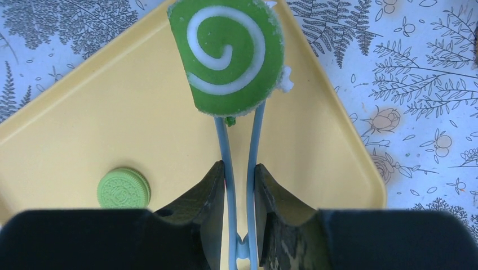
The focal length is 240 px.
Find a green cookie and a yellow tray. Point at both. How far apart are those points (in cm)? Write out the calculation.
Green cookie: pixel (124, 189), depth ≈ 20.4 cm
Yellow tray: pixel (112, 124), depth ≈ 20.3 cm
Difference across the image ≈ 5.6 cm
Depth difference = 20.4 − 20.3 = 0.1 cm
Total distance = √(difference across the image² + depth difference²) = √(5.6² + 0.1²) = 5.6 cm
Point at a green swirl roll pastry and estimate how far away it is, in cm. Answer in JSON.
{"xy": [229, 56], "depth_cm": 10.7}
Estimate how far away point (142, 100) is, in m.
0.20
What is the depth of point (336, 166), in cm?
18.7
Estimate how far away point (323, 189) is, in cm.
19.1
